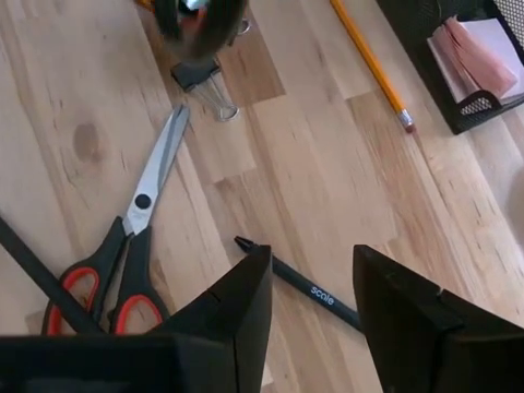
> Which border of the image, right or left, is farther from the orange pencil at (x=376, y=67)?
Left
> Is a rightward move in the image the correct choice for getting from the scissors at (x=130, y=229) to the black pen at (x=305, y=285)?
Yes
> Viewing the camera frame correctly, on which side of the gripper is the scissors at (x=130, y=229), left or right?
Left
